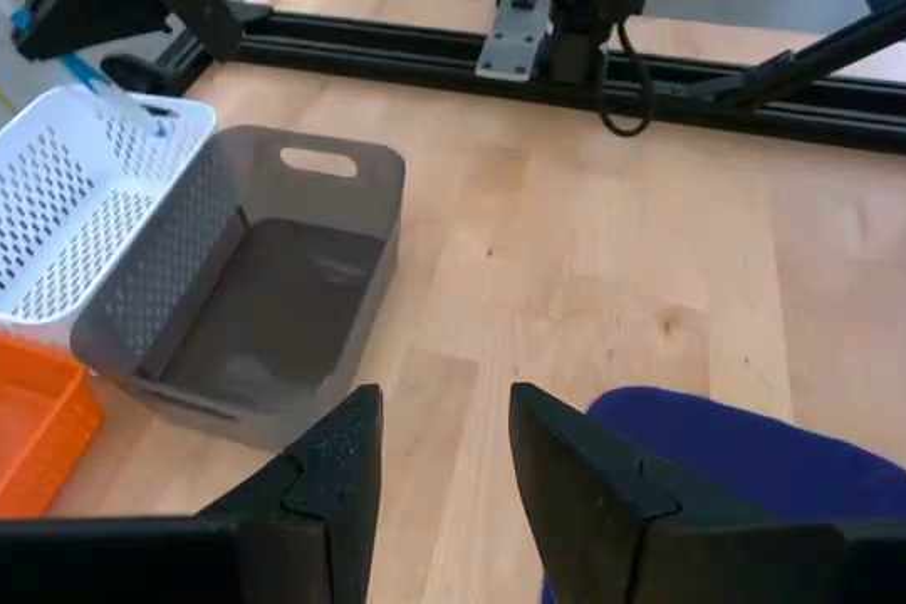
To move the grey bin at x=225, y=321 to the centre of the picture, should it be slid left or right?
Right

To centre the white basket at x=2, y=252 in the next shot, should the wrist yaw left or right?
Left

